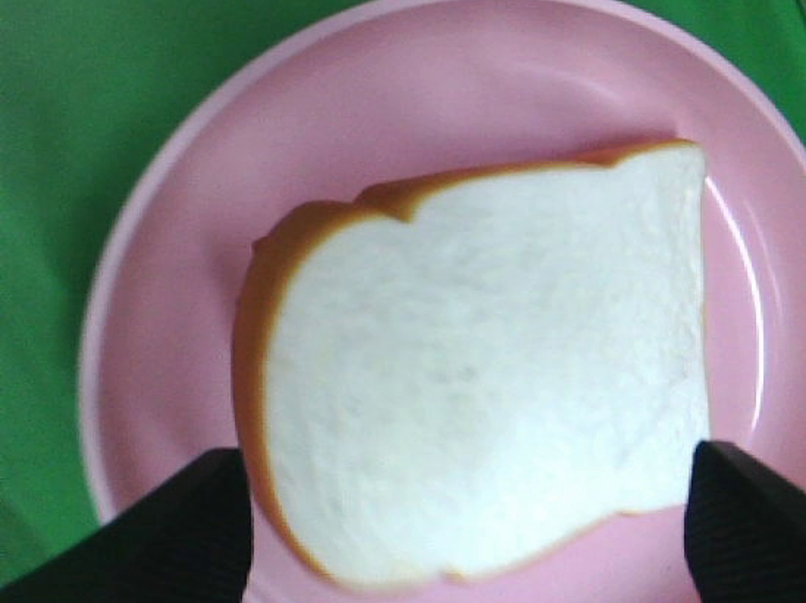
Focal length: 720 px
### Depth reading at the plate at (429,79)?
186 millimetres.

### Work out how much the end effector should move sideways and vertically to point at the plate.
Left 8 millimetres, up 61 millimetres.

